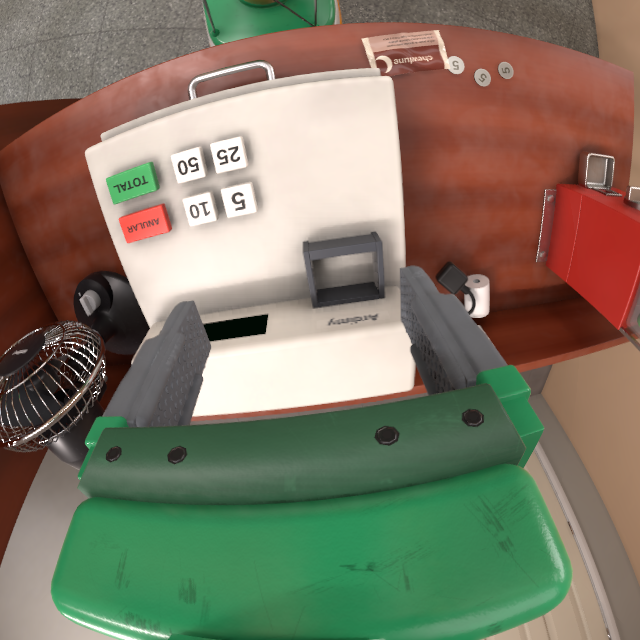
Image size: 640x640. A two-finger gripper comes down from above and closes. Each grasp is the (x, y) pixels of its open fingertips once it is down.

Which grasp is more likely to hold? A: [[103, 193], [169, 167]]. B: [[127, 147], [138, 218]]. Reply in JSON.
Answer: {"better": "A", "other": "blocked"}

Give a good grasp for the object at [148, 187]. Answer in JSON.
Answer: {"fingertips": [[128, 162], [140, 202]]}

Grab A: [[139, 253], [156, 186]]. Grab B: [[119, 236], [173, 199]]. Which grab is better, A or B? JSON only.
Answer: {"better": "B", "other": "blocked"}

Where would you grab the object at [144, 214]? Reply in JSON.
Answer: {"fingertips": [[119, 229], [177, 214]]}

